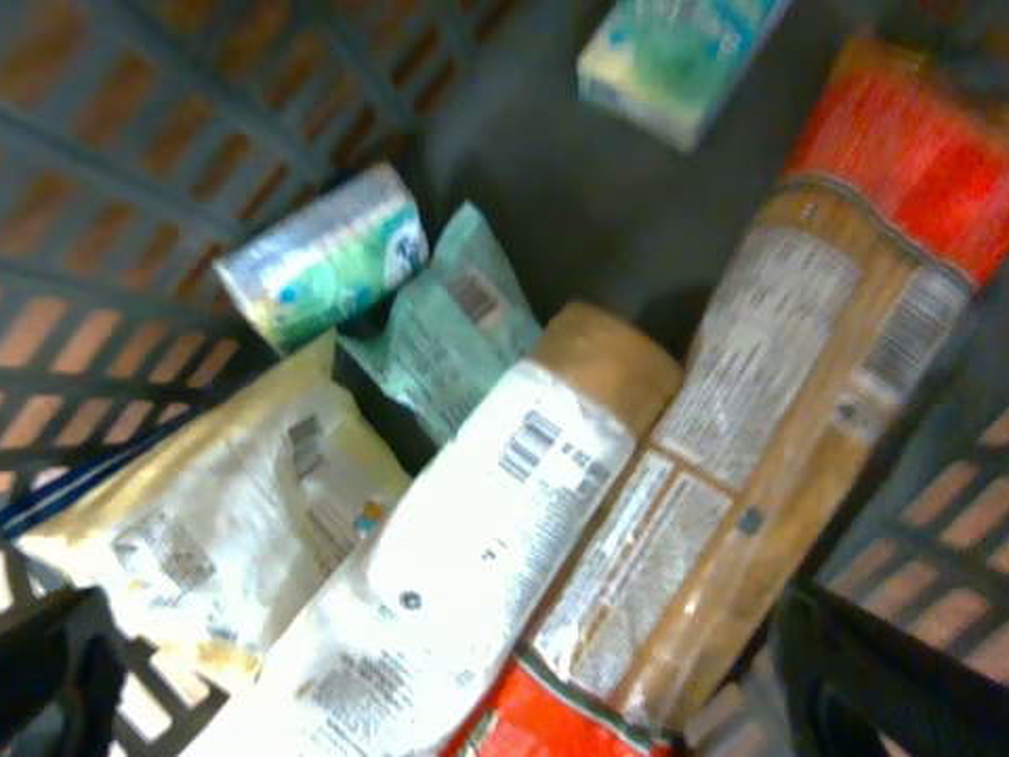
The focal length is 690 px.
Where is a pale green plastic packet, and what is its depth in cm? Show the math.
Pixel: (463, 326)
Endpoints: (390, 394), (507, 265)
Size in pixels = sqrt((507 - 390)**2 + (394 - 265)**2) = 174 px
True size ~ 6.7 cm
Distance = focal length * true size / size in pixels = 690 * 6.7 / 174 = 26.6 cm
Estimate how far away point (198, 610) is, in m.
0.232
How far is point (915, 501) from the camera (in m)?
0.233
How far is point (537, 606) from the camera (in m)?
0.220
